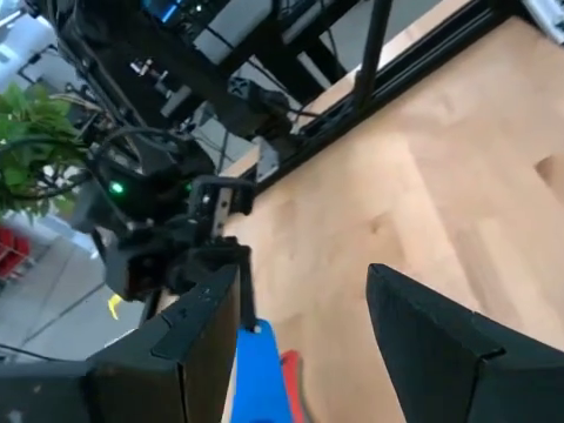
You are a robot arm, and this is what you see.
(1) What is the distance between the camera and the point at [14, 27] (mm)?
Solution: The depth is 4443 millimeters.
(2) Which one is less deep in the scene, the point at [194, 103] or the point at [76, 132]?
Solution: The point at [76, 132], I think.
(3) What is the true 3D distance from the point at [14, 27] to the point at [288, 180] (mm)?
Solution: Close to 5387 millimeters.
